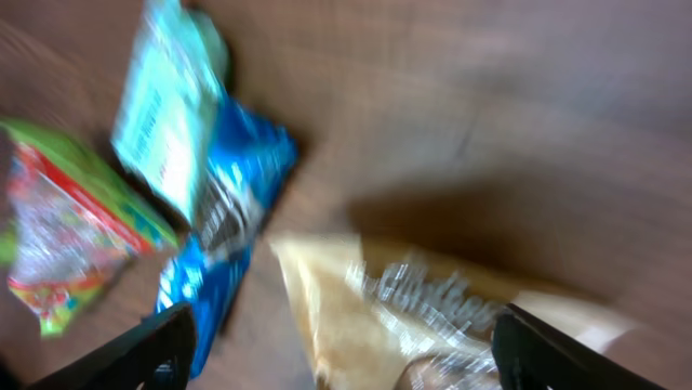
Operator: For alignment with the Oreo packet at (251, 160), how should the TCP move sideways and vertically in the tool frame?
[1] 0.046 m right, 0.013 m up [2] 0.046 m left, 0.013 m up
Robot: 2
Operator: Along the gripper's pointing direction, would the Oreo packet at (251, 160) lie beyond a 0.072 m advance?
[1] No [2] Yes
Robot: 2
